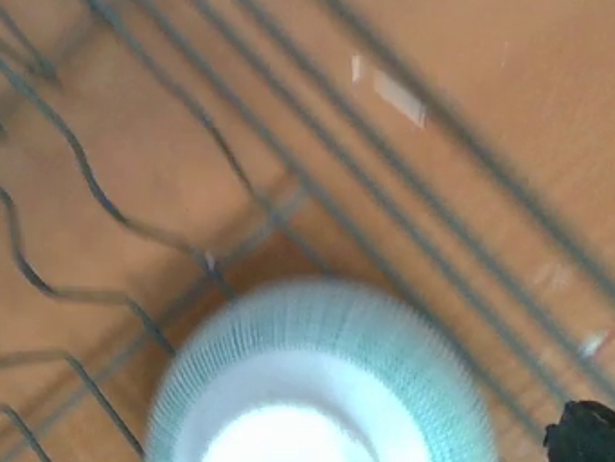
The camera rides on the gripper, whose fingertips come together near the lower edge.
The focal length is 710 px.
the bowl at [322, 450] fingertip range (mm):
91
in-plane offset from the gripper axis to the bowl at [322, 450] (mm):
right: 27, then down: 62
